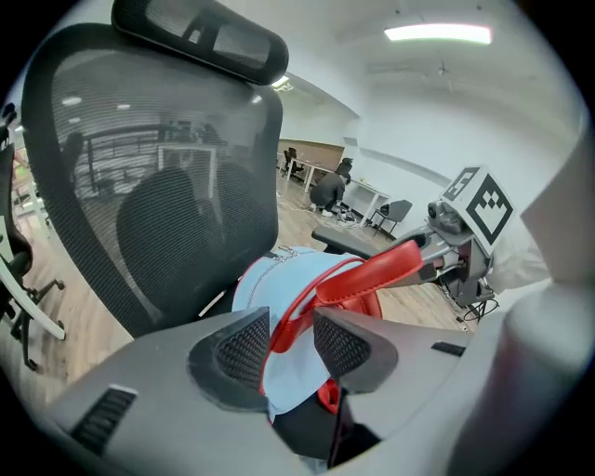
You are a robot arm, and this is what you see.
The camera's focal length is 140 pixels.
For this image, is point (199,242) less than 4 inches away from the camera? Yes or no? no
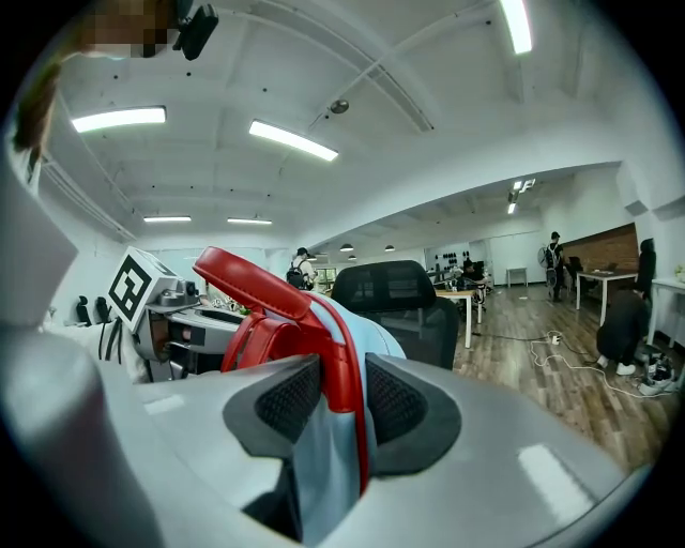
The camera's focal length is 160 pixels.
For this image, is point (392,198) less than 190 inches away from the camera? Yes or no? yes
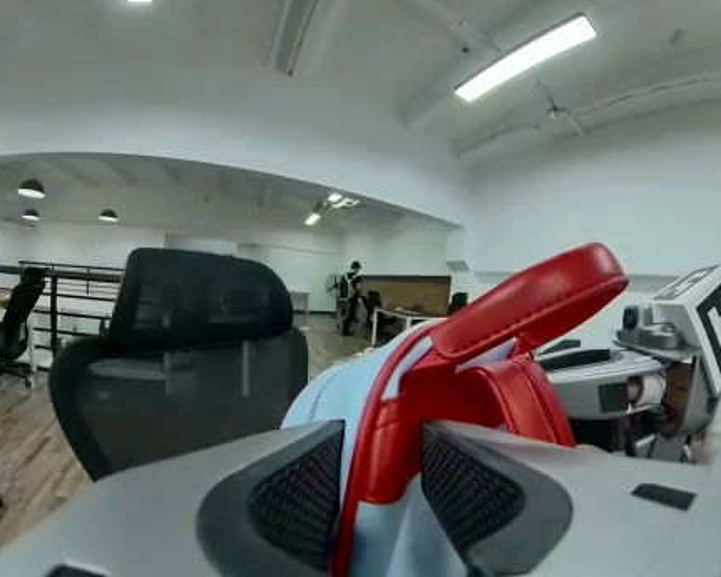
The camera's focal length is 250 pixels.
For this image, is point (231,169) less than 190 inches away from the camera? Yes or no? yes
